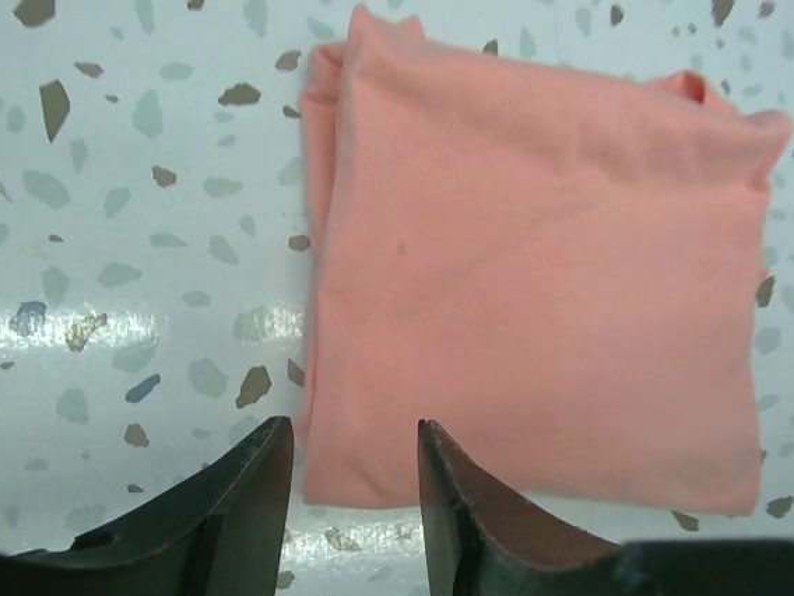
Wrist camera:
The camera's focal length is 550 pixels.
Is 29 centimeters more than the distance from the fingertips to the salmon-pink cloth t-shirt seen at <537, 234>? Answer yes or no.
Yes.
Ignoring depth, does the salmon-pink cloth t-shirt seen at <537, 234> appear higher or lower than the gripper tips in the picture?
Higher.
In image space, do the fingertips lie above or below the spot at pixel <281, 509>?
Above.
